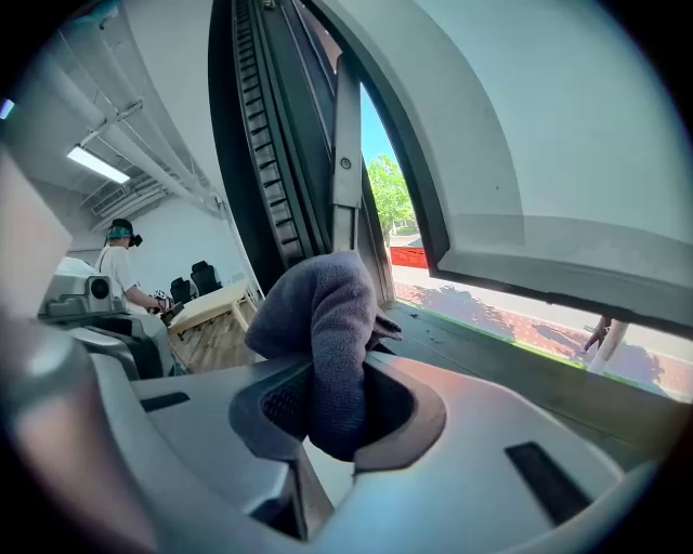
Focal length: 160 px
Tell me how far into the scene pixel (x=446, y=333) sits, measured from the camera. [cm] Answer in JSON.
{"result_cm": 15}

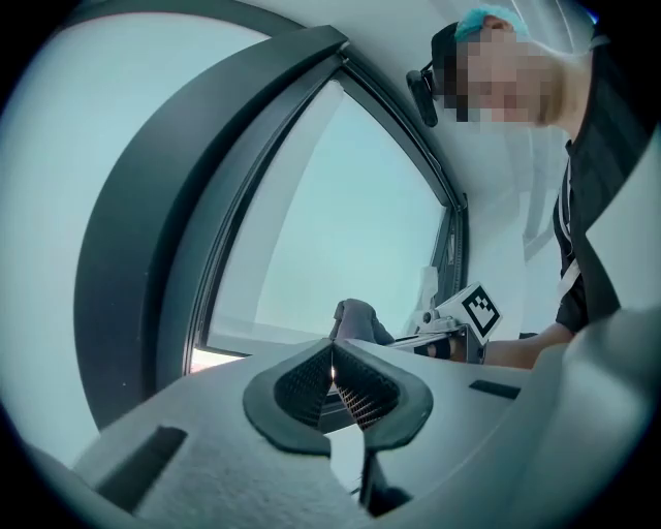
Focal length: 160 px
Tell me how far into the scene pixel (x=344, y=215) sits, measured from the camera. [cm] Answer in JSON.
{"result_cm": 40}

